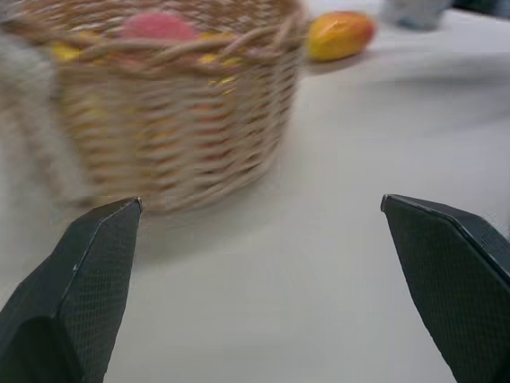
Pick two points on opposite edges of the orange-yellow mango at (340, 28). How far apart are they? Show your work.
True size ≈ 5.4 cm
Endpoints: (339, 11), (343, 58)
Size in the image = √((343 - 339)² + (58 - 11)²) = 47 px
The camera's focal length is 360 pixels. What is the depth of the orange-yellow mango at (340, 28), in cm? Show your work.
Distance from the camera = focal length · true size / size in the image = 360 · 5.4 / 47 = 41.4 cm
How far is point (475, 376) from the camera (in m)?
0.065
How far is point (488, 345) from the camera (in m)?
0.062
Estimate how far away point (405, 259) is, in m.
0.090
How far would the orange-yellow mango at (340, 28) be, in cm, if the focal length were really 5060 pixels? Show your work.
Distance from the camera = focal length · true size / size in the image = 5060 · 5.4 / 47 = 581.4 cm
